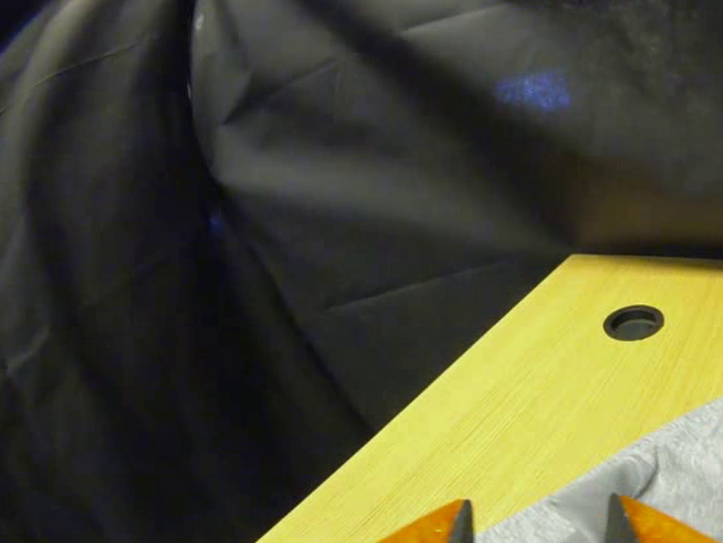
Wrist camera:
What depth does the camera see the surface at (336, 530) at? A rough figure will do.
It's roughly 0.24 m from the lens.
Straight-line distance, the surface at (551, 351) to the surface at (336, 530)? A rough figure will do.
Roughly 0.23 m in a straight line.
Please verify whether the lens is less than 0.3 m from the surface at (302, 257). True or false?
false
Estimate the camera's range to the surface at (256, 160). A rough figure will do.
Somewhere near 0.57 m.
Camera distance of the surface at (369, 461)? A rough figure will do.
That's 0.29 m.
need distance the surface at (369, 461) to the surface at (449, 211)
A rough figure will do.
0.30 m or so.
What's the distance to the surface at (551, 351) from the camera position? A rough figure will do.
Approximately 0.32 m.
